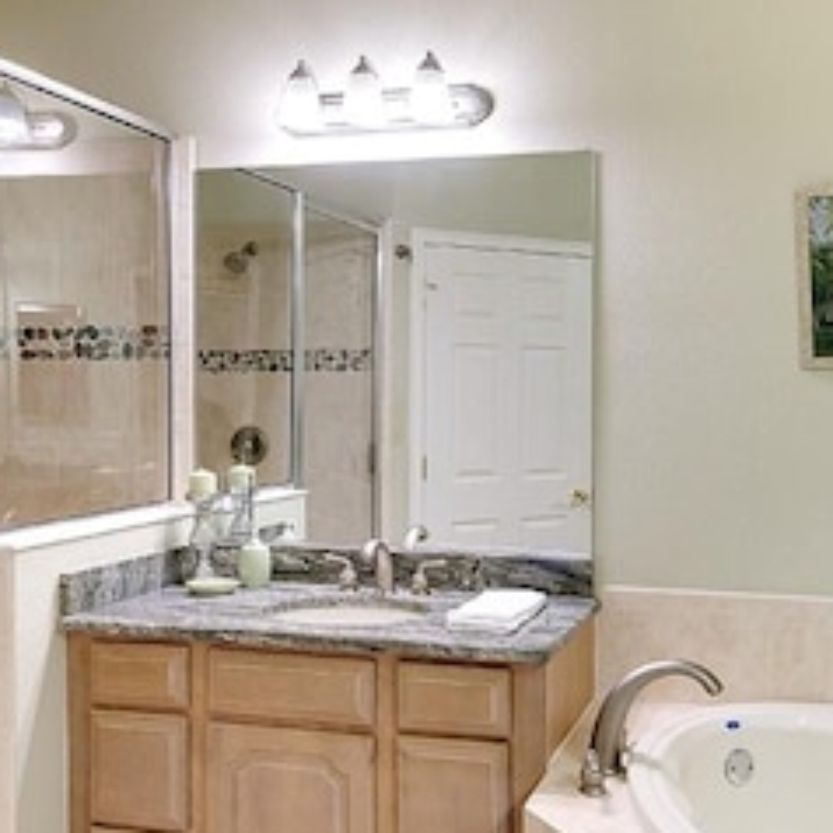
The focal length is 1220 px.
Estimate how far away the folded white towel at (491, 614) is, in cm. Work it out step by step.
Edge pixels: (448, 611), (542, 611)
Physical span ≈ 20.9 cm
Apparent span = 542 - 448 = 94 px
Depth = focal length * physical span / apparent span = 1220 * 20.9 / 94 = 271.3 cm
